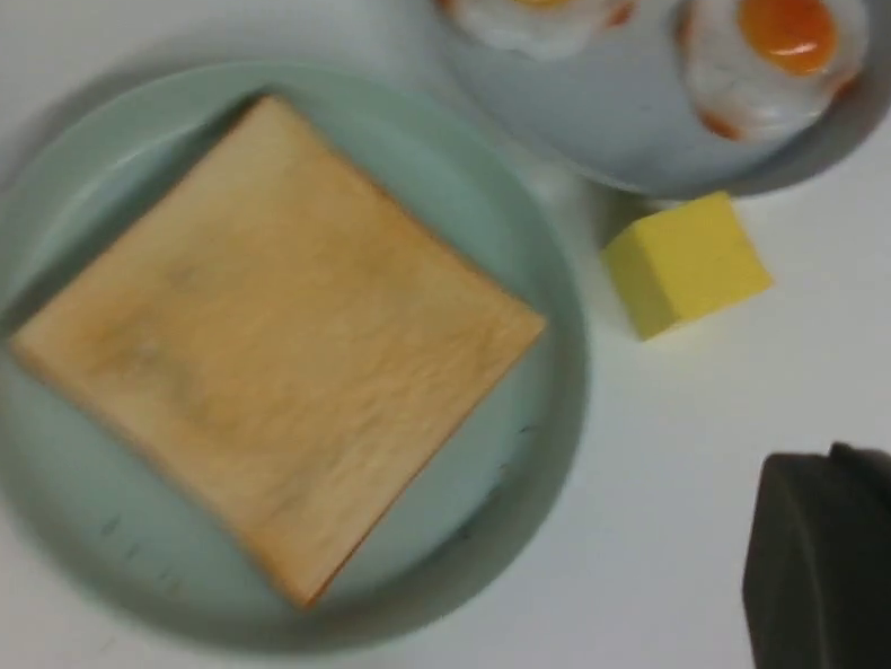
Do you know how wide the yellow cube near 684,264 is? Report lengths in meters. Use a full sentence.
The breadth of the yellow cube near 684,264 is about 0.046 m.
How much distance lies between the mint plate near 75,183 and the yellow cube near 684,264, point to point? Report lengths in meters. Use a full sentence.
The real-world distance between the mint plate near 75,183 and the yellow cube near 684,264 is approximately 0.194 m.
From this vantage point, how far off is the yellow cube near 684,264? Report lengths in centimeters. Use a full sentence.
From the lens, the yellow cube near 684,264 is about 31.9 cm away.
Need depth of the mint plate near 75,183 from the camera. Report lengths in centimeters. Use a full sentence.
The mint plate near 75,183 lies at roughly 32.5 cm from the camera.
